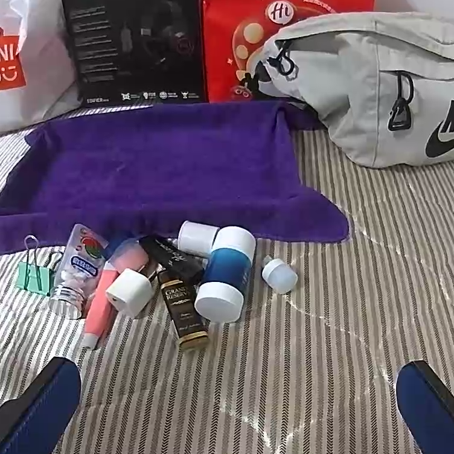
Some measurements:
Q1. For a 0.02 metres opening, is the small white cap at pixel (x=220, y=302) narrow enough? True or false?
A1. false

Q2. What's nearer the camera in this picture, the purple towel at pixel (x=139, y=171) or the small white cap at pixel (x=220, y=302)? Tell me briefly.
A2. Looks like the small white cap.

